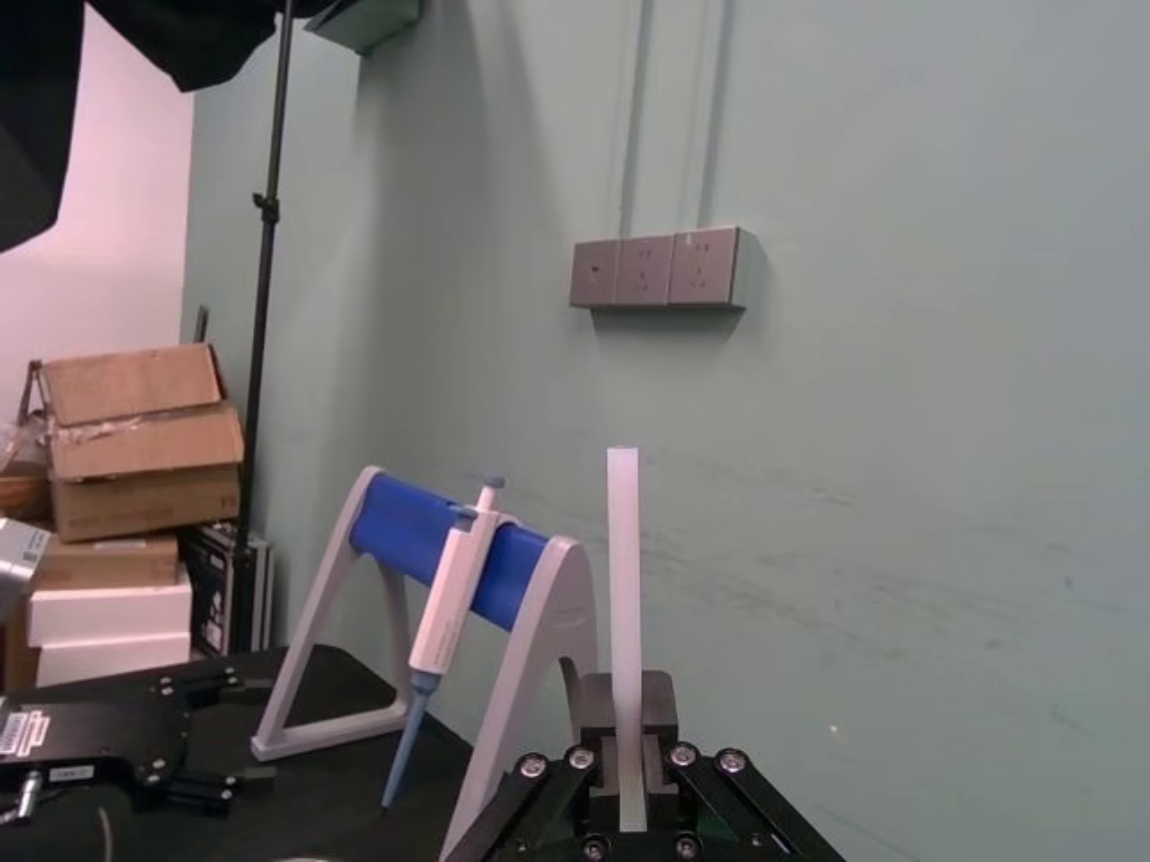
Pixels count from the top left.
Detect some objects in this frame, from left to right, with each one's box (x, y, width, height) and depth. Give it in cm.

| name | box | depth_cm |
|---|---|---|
| brown cardboard box | [4, 598, 36, 97] | 154.0 |
| white box | [27, 567, 165, 79] | 153.9 |
| brown cardboard box | [32, 535, 146, 56] | 163.4 |
| brown cardboard box | [36, 345, 207, 197] | 166.8 |
| white box | [36, 632, 154, 54] | 153.2 |
| white pipette | [381, 478, 131, 332] | 50.3 |
| wall power socket | [570, 226, 195, 85] | 79.2 |

